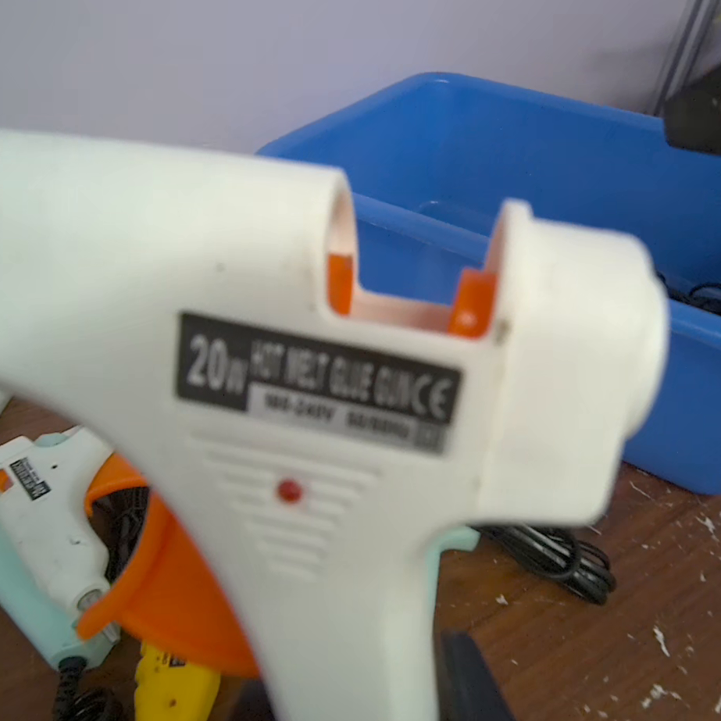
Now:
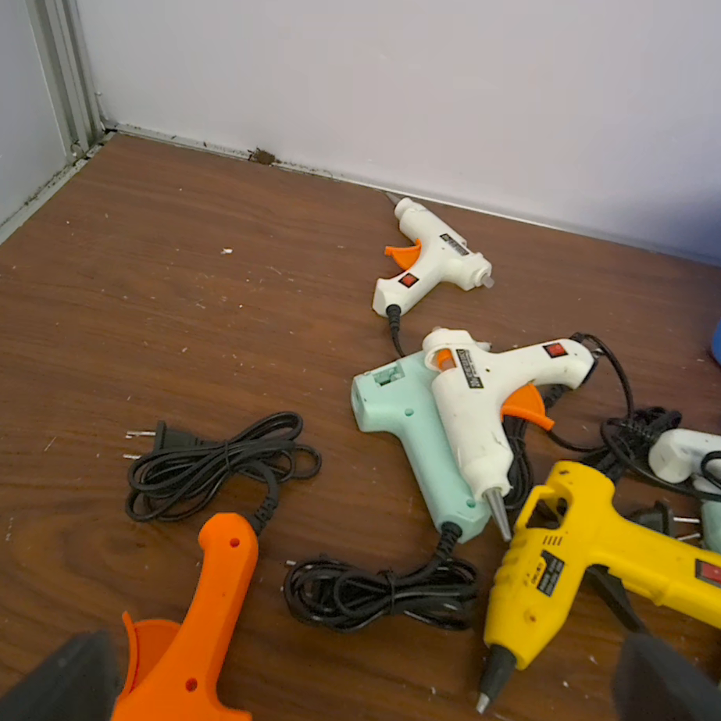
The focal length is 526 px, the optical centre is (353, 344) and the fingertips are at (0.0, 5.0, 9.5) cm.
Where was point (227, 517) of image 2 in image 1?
out of view
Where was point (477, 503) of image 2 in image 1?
[80, 621]
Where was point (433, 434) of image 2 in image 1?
[17, 573]
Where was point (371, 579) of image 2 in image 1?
out of view
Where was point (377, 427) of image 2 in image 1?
out of view
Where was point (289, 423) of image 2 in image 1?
out of view
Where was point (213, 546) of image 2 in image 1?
out of view
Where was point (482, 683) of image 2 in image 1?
out of view
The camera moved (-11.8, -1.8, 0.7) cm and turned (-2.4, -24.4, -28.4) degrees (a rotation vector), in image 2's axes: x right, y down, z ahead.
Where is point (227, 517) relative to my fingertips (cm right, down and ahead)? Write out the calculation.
In image 1: out of view, so can't triangulate
Estimated depth ≈ 25.5 cm
Right of the camera ≈ -6.1 cm
Down from the camera ≈ 7.8 cm
From the fingertips = (right, down, depth) - fingertips = (-6.1, 7.8, 25.5) - (0.0, 5.0, 9.5) = (-6.1, 2.8, 16.0) cm
Is that point where the fingertips would close? no
